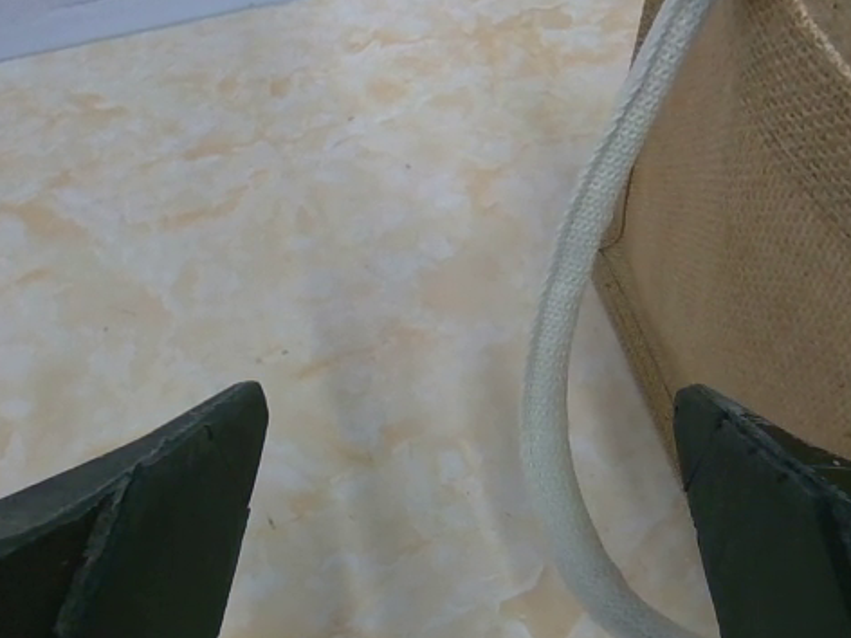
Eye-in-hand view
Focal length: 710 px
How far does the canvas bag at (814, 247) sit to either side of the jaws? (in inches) 2.9 inches to the right
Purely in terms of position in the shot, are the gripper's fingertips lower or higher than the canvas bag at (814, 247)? lower
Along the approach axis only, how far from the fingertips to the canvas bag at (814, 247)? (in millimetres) 28 millimetres
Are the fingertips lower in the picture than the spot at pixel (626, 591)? no
